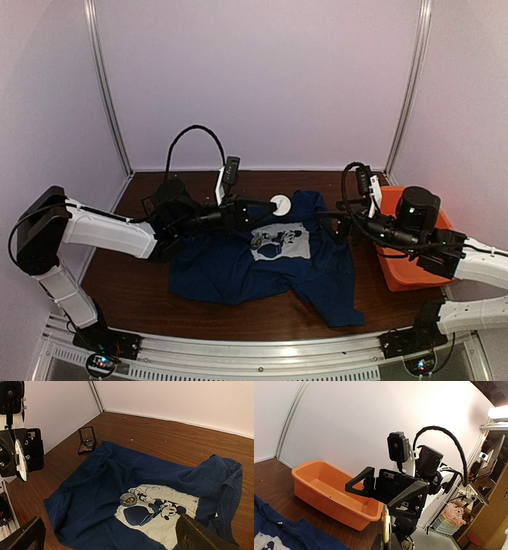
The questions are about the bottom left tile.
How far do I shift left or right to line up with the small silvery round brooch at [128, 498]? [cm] 4.7 cm right
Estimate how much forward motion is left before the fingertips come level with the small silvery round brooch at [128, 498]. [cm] 22.4 cm
